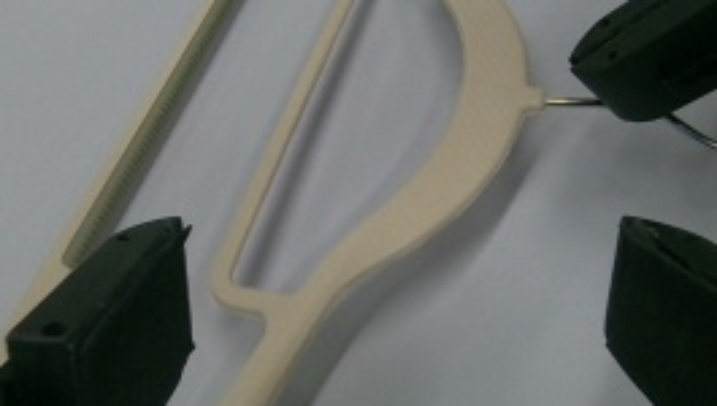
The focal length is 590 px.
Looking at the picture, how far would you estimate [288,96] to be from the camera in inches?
8.03

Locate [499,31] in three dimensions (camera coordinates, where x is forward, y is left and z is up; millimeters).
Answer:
(205, -48, 59)

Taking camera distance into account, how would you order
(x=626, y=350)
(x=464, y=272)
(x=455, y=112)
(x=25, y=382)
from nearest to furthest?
(x=25, y=382) → (x=626, y=350) → (x=464, y=272) → (x=455, y=112)

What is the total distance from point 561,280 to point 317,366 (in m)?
0.069

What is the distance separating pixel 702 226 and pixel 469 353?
0.243 ft

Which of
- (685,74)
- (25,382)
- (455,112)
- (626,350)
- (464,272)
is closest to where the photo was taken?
(25,382)

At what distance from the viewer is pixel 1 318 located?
167mm

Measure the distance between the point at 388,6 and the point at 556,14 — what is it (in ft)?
0.198

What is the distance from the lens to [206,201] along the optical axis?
0.183 meters

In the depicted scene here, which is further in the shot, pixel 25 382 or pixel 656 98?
pixel 656 98

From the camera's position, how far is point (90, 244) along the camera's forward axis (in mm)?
177

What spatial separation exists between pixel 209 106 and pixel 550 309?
0.129m

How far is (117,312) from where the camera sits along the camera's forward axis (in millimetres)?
71

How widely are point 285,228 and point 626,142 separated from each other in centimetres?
10.6

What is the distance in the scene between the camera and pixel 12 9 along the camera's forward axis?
0.246 m

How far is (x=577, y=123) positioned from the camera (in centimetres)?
18.5

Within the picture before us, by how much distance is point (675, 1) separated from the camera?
0.136 metres

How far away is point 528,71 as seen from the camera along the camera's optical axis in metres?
0.196

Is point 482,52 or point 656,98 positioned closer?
point 656,98

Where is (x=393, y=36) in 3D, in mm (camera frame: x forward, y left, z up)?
(214, -12, 60)

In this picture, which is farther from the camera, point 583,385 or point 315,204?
point 315,204

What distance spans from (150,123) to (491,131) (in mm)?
113

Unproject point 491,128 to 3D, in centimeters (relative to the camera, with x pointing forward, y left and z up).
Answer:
(18.2, -4.0, 2.3)
